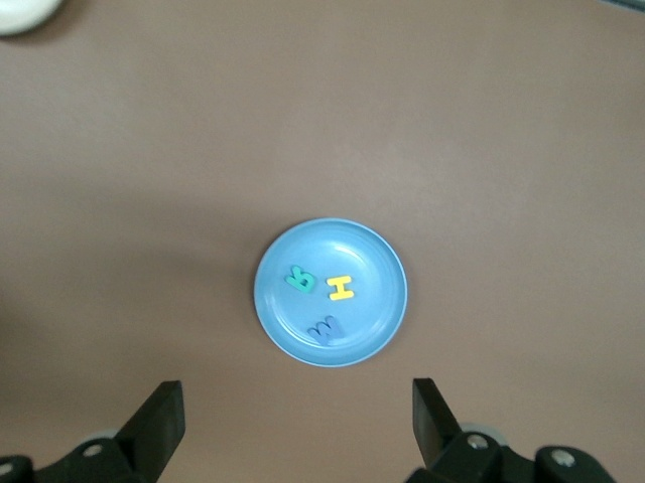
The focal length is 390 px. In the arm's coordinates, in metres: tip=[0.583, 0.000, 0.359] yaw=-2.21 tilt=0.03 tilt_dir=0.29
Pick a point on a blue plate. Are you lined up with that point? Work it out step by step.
Blue plate: at (330, 279)
Going straight down, the gripper lands at: (319, 261)
Gap right in the image ≈ 0.014 m
Gap up in the image ≈ -0.023 m
Image right, in the arm's axes = (cos(yaw), sin(yaw)) = (cos(-2.21), sin(-2.21)) = (-0.597, -0.803)
Image up, in the arm's axes = (-sin(yaw), cos(yaw)) = (0.803, -0.597)
Move = gap right × image right + gap up × image up = 0.014 × (-0.597, -0.803) + (-0.023) × (0.803, -0.597) = (-0.027, 0.002) m
Target = tip + move = (0.583, 0.000) + (-0.027, 0.002) = (0.556, 0.002) m
Length of the move = √((-0.027)² + 0.002²) = 0.027 m
Lined up (within 0.02 m)? 0.027 ≥ 0.02, so no
